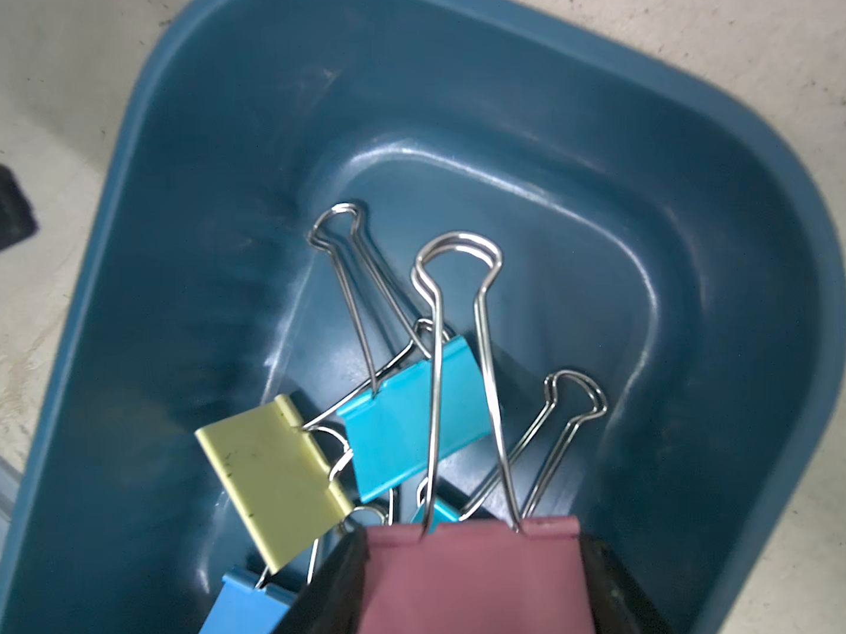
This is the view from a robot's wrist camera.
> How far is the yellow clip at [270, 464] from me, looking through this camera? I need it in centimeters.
The camera is 14 cm from the yellow clip at [270, 464].
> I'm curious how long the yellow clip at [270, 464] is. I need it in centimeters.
Best guess, 5 cm.
